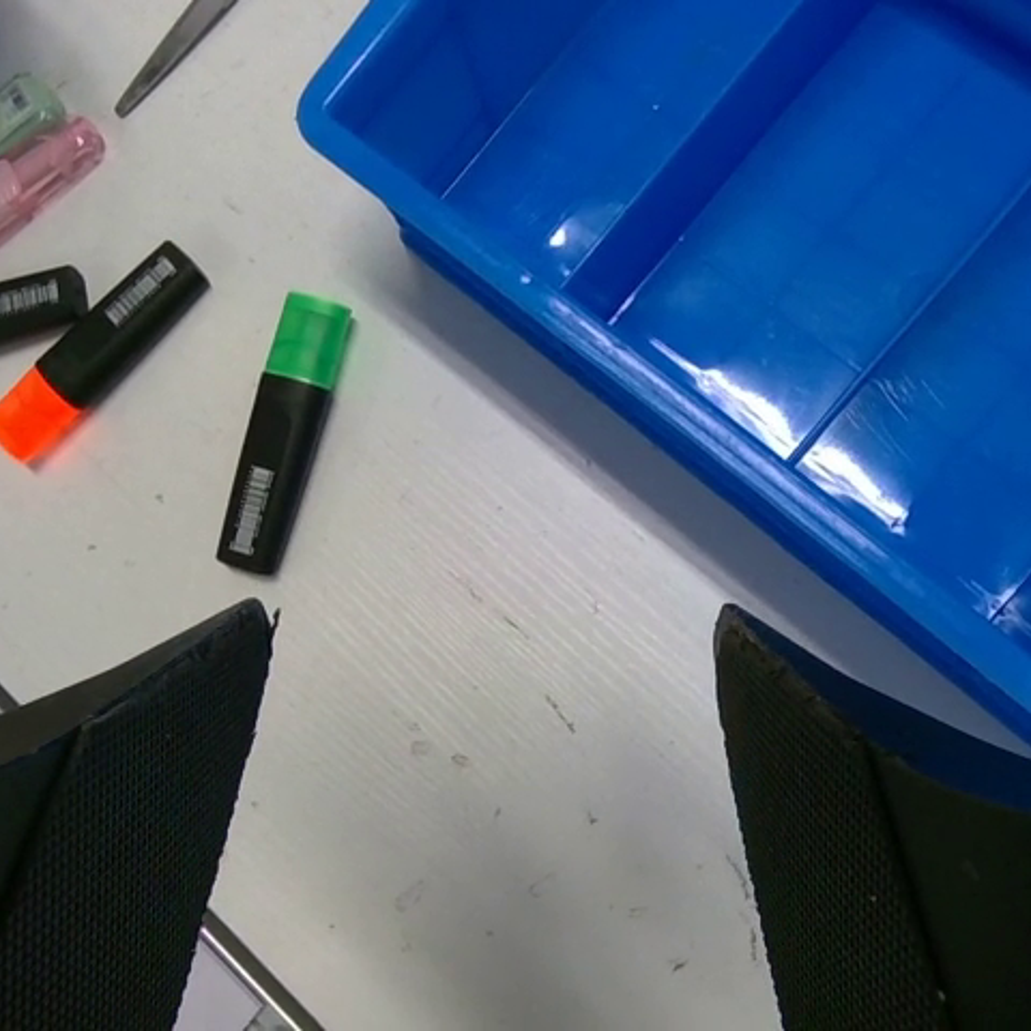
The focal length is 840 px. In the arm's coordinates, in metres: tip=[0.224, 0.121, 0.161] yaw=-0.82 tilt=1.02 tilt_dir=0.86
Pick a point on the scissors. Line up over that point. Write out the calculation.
Scissors: pixel (153, 74)
Spot straight below the gripper: (583, 627)
Error right in the picture ~ -0.178 m
Error up in the picture ~ 0.228 m
Picture right, in the arm's axes = (cos(yaw), sin(yaw)) = (cos(-0.82), sin(-0.82)) = (0.682, -0.731)
Picture up, in the arm's axes = (-sin(yaw), cos(yaw)) = (0.731, 0.682)
Move = error right * picture right + error up * picture up = -0.178 * (0.682, -0.731) + 0.228 * (0.731, 0.682) = (0.045, 0.286) m
Target = tip + move = (0.224, 0.121) + (0.045, 0.286) = (0.269, 0.407) m
Length of the move = sqrt(0.045**2 + 0.286**2) = 0.290 m
Lined up before moving (within 0.02 m)? 0.290 >= 0.02, so no
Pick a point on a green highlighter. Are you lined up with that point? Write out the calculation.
Green highlighter: pixel (297, 385)
Spot straight below the gripper: (583, 627)
Error right in the picture ~ -0.104 m
Error up in the picture ~ 0.088 m
Picture right, in the arm's axes = (cos(yaw), sin(yaw)) = (cos(-0.82), sin(-0.82)) = (0.682, -0.731)
Picture up, in the arm's axes = (-sin(yaw), cos(yaw)) = (0.731, 0.682)
Move = error right * picture right + error up * picture up = -0.104 * (0.682, -0.731) + 0.088 * (0.731, 0.682) = (-0.007, 0.136) m
Target = tip + move = (0.224, 0.121) + (-0.007, 0.136) = (0.217, 0.257) m
Length of the move = sqrt((-0.007)**2 + 0.136**2) = 0.136 m
Lined up (within 0.02 m)? 0.136 >= 0.02, so no
